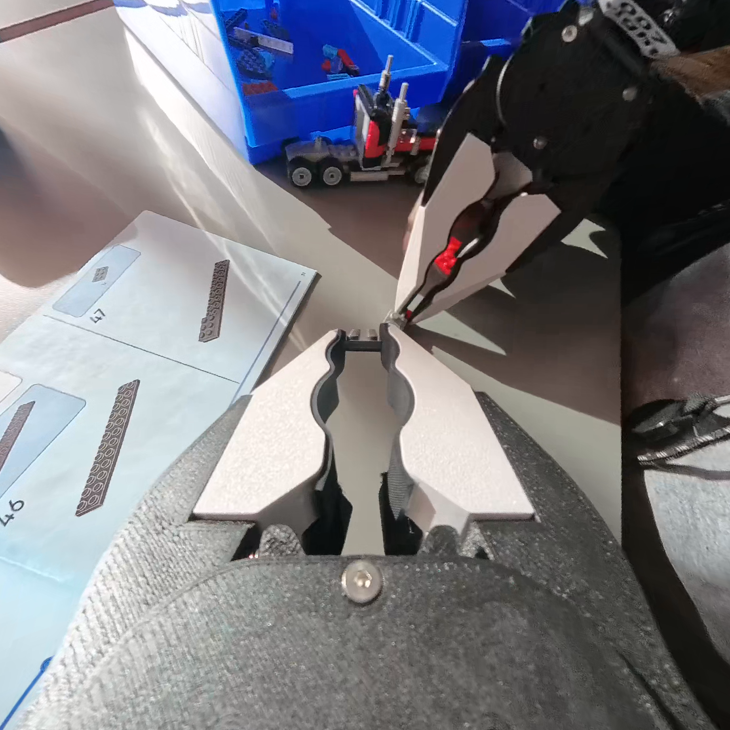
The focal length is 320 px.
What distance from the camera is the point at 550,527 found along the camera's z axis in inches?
2.43

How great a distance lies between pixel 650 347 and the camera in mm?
231

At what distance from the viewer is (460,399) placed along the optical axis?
9.3 centimetres

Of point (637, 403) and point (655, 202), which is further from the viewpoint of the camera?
point (655, 202)

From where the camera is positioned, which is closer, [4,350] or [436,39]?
[4,350]

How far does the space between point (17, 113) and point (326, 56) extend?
29.5 centimetres

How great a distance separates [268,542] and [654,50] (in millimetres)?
229

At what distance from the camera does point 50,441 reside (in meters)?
0.144

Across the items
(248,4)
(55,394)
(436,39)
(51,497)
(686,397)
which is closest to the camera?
(51,497)

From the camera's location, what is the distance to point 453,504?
0.066m

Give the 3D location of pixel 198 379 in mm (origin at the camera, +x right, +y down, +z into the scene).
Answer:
(-90, 8, 171)

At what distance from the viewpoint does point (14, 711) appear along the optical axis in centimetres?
9.5

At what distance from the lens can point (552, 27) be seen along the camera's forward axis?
0.147 metres

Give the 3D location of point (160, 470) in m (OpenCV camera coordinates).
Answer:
(-0.095, 0.049, 0.147)

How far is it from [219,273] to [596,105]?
0.223 metres

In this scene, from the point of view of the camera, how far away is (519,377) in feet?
0.689

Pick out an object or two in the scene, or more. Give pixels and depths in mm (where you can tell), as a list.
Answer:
- red-and-black lego truck (375,146): 242 mm
- dark grey studded plate (362,336)
- open instruction booklet (145,335): 178 mm

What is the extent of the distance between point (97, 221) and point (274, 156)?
0.140 m
